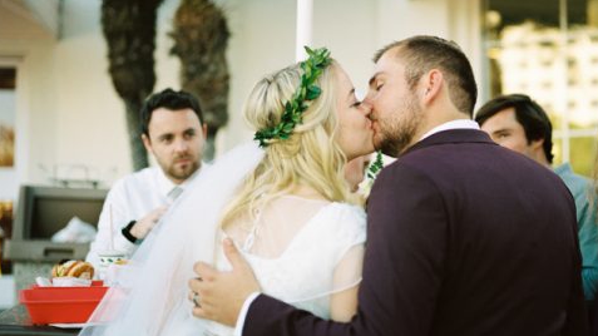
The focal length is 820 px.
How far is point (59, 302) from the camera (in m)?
2.768
